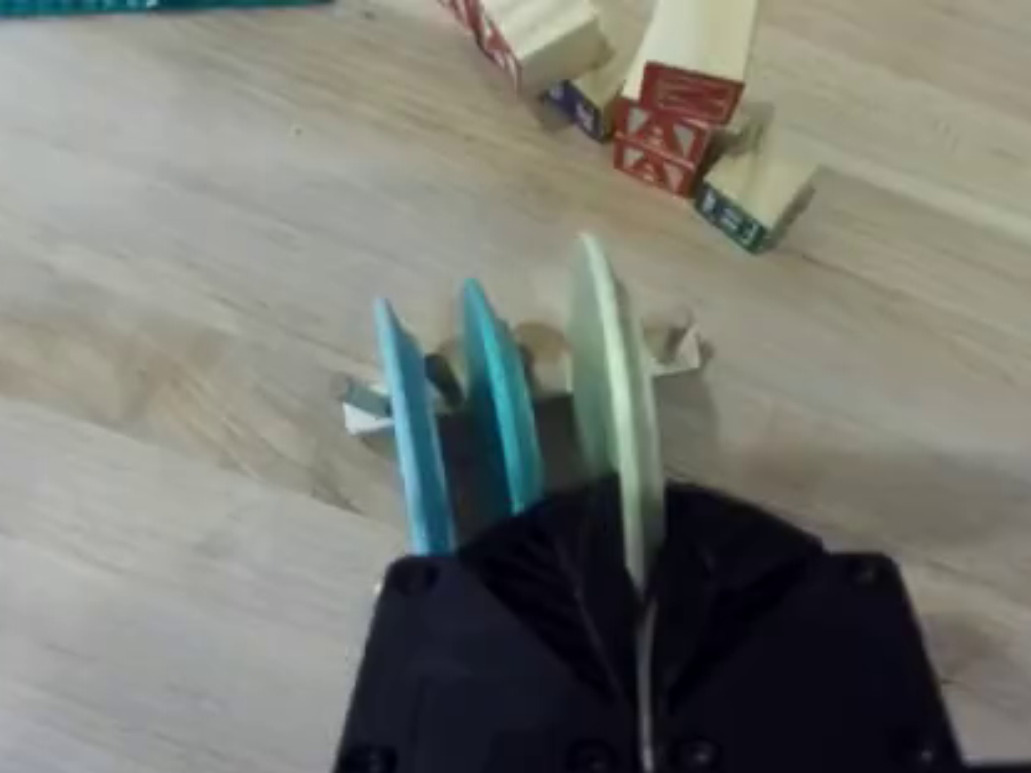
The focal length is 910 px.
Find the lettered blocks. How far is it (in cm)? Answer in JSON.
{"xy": [662, 103], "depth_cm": 27.9}
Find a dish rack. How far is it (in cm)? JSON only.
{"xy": [679, 351], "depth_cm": 33.6}
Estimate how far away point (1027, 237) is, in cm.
35.2
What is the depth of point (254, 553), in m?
0.323
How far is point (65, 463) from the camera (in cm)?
32.1
